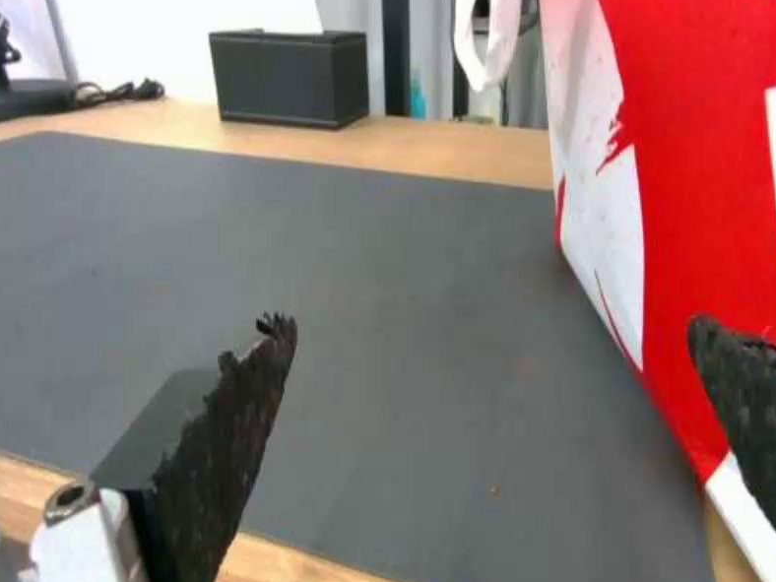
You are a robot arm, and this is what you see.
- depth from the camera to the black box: 70.6 centimeters.
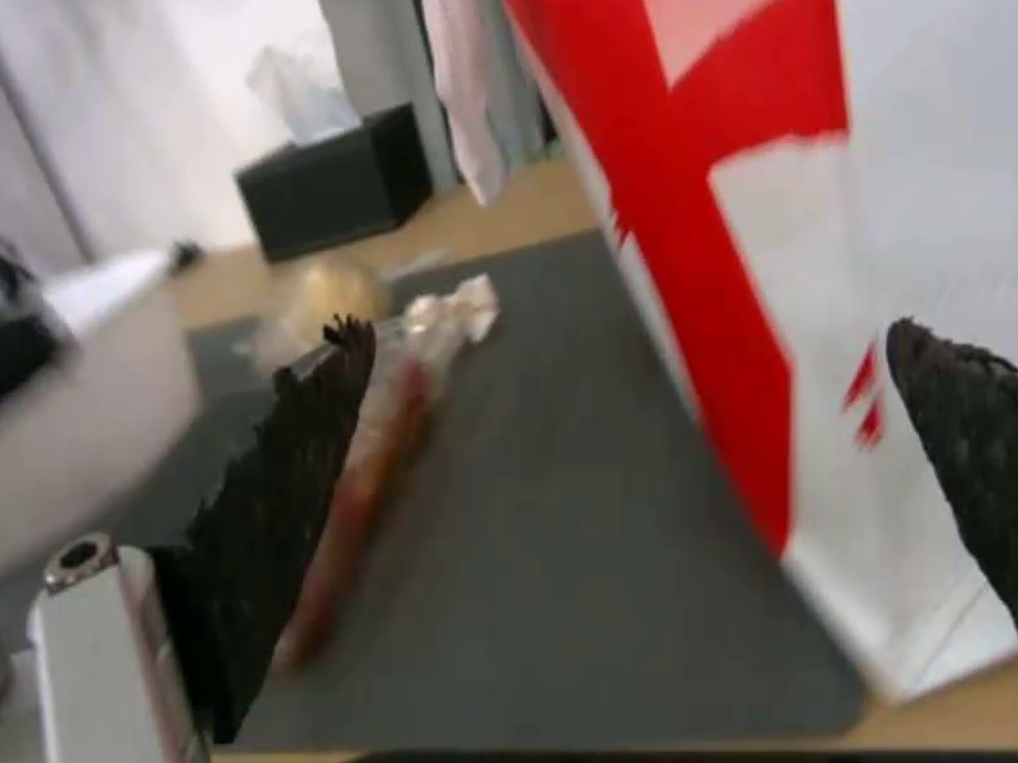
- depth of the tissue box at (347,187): 76.8 centimeters.
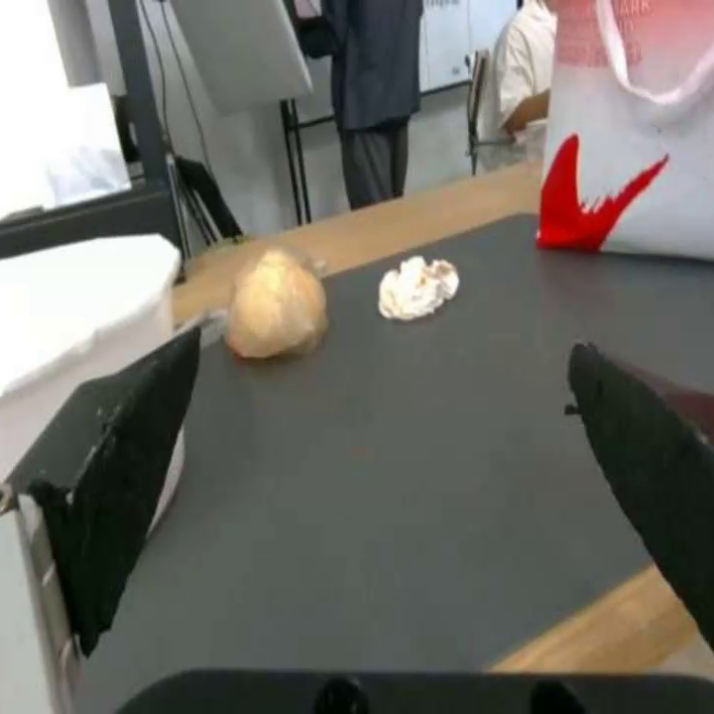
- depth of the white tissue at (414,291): 38.6 centimeters.
